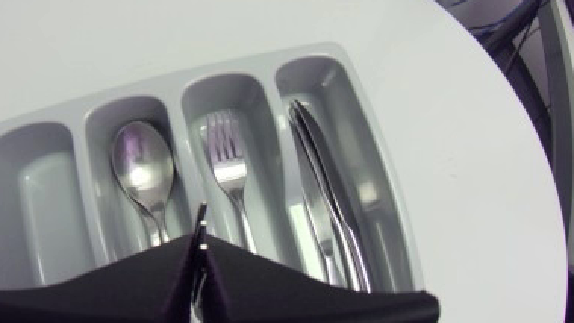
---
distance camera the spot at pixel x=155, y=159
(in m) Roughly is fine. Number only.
0.23
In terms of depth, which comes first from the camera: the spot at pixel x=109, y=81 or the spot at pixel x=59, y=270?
spot at pixel x=59, y=270
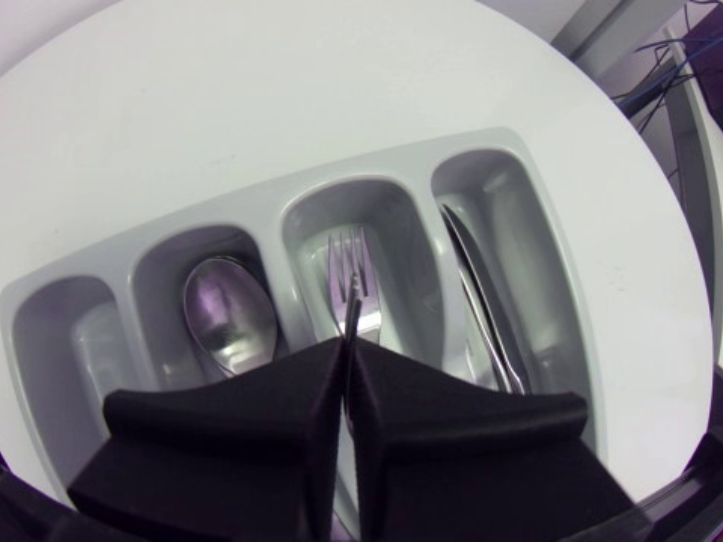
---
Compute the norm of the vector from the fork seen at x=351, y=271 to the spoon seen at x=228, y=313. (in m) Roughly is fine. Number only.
0.06
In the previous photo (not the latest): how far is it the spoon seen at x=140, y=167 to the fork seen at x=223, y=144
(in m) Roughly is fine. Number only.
0.06
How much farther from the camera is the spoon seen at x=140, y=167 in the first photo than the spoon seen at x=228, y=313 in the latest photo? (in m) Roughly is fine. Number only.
0.08
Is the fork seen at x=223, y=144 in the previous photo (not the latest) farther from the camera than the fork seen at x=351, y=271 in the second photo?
Yes.
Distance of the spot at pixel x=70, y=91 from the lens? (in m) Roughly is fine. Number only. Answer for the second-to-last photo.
0.25
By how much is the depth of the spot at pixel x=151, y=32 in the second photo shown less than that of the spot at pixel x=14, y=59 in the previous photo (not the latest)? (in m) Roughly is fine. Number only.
0.05
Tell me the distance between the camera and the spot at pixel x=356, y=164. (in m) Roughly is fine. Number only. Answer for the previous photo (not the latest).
0.27
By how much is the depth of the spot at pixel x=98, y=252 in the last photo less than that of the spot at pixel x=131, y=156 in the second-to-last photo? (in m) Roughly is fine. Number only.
0.11
